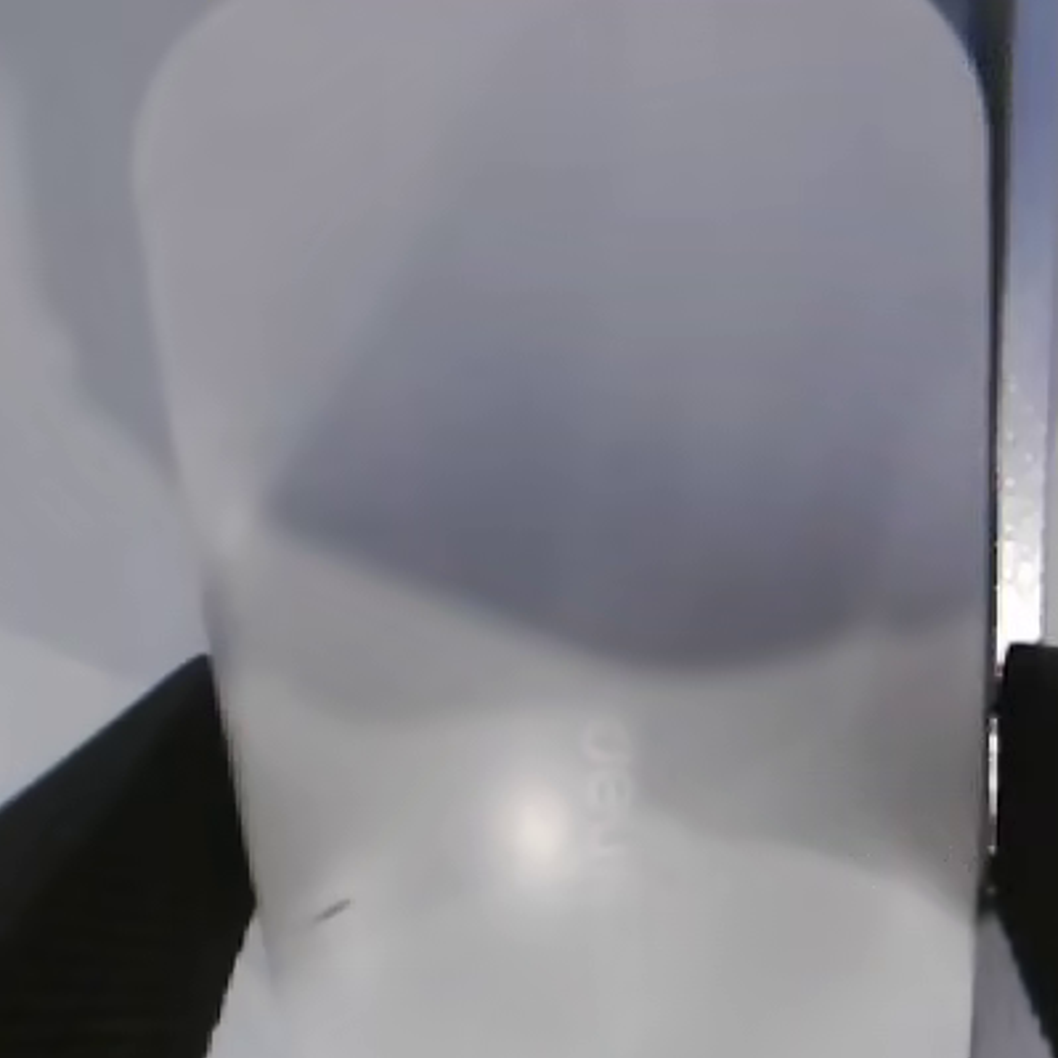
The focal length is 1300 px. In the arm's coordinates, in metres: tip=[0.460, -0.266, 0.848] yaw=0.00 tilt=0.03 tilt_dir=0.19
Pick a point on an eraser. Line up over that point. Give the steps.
Eraser: pixel (582, 536)
Going straight down, the gripper lands at: (624, 731)
Error right in the picture ≈ -0.004 m
Error up in the picture ≈ 0.026 m
Picture right, in the arm's axes = (cos(yaw), sin(yaw)) = (cos(0.00), sin(0.00)) = (1.000, 0.000)
Picture up, in the arm's axes = (-sin(yaw), cos(yaw)) = (0.000, 1.000)
Move = error right * picture right + error up * picture up = -0.004 * (1.000, 0.000) + 0.026 * (0.000, 1.000) = (-0.004, 0.026) m
Target = tip + move = (0.460, -0.266) + (-0.004, 0.026) = (0.456, -0.240) m
Distance to move = sqrt((-0.004)^2 + 0.026^2) = 0.026 m
Lined up before the move (within 0.02 m)? 0.026 >= 0.02, so no
